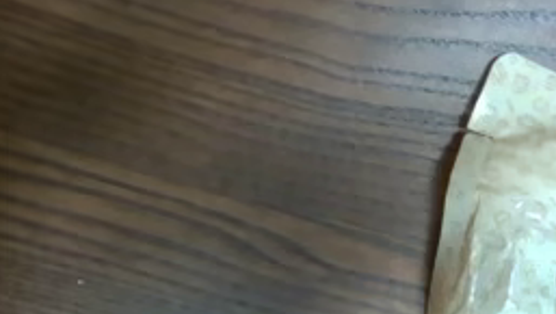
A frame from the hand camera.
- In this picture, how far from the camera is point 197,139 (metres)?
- 0.231 m
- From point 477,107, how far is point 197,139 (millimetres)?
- 89 mm
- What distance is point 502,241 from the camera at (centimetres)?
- 20.4 cm
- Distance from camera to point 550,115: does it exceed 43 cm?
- Nope
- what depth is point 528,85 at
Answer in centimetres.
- 21.6 cm
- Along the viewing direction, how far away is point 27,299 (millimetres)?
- 246 mm
